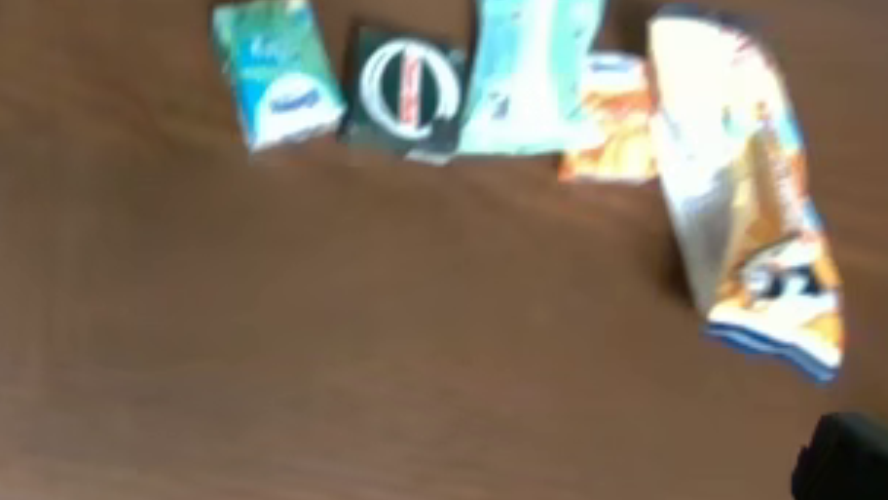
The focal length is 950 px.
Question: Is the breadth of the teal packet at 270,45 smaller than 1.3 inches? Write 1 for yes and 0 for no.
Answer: 0

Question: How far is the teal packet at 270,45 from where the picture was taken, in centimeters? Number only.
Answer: 49.9

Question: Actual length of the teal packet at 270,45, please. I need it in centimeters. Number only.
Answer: 7.8

